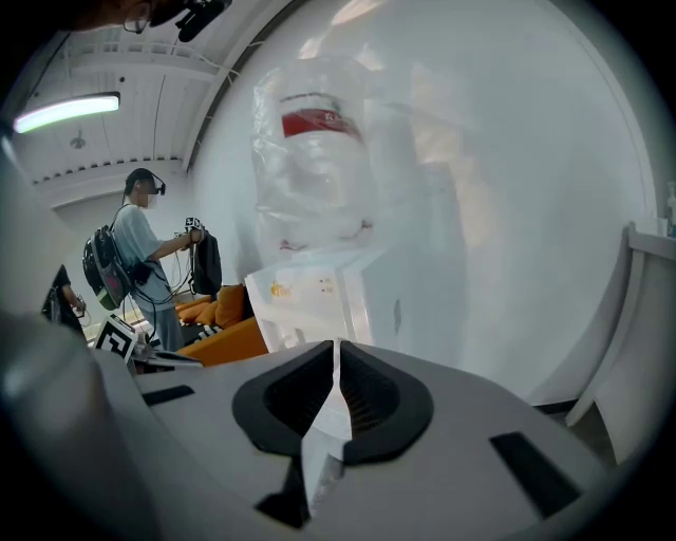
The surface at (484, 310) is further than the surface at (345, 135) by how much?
The surface at (484, 310) sits 4.4 inches further back.
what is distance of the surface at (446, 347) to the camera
Roughly 17.3 inches.
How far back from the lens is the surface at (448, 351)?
Roughly 17.2 inches.
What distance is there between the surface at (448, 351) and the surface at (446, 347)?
Straight line: 0.8 inches.
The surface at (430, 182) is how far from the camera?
Depth: 14.8 inches.
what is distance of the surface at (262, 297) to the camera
The surface at (262, 297) sits about 11.5 inches away.
